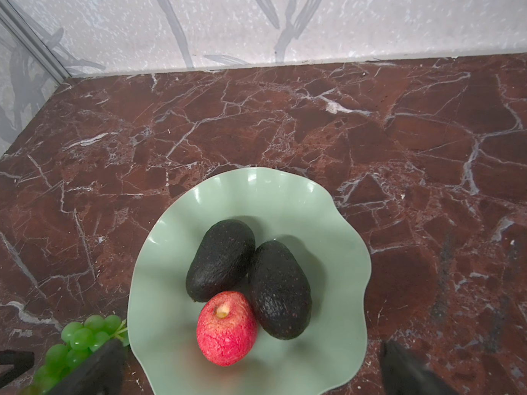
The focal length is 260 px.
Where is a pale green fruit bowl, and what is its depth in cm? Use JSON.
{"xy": [248, 196], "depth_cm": 29.9}
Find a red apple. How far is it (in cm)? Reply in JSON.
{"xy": [227, 327], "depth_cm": 22.5}
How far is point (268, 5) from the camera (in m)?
0.436
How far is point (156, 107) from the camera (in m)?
0.504
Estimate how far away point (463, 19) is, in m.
0.381
